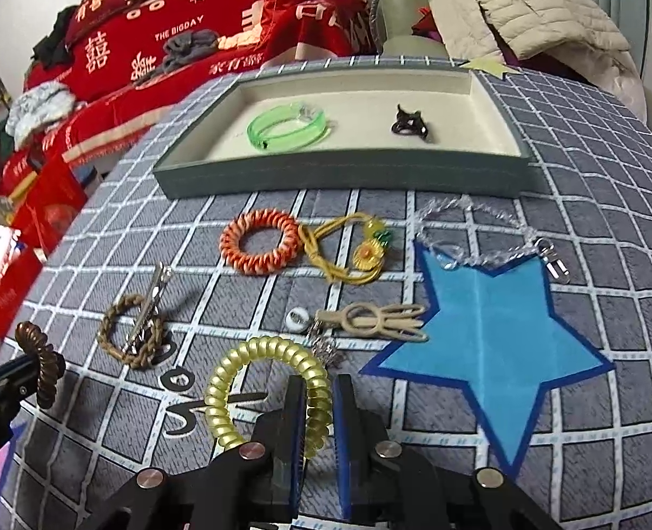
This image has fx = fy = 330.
Question: For this image, is the green tray at (342,171) less than 44cm away from the camera? Write 1 for yes and 0 for no.
Answer: 1

Question: The metal clip at (152,296): less than 40cm from camera? Write 1 for yes and 0 for no.
Answer: 1

Question: What's the as-the-crow-flies distance from the dark clip at (409,124) to the green tray at (342,171), in cm?
Answer: about 9.9cm

Question: Tell me how far into the scene the beige key strap at (374,320) sits, measured from the camera. (in cm)
Answer: about 16.3cm

Question: What distance is pixel (188,128) from the camera at, in cm?
Answer: about 30.1cm

Question: From where the camera sits, does pixel (203,440) lie nearer than the dark clip at (409,124)? Write 1 for yes and 0 for no.
Answer: 1

Question: Depth-wise, pixel (368,260) or pixel (37,253): which comes first?
Answer: pixel (368,260)

Question: the camera and pixel (159,418) less than 30cm apart? Write 1 for yes and 0 for no.
Answer: 1

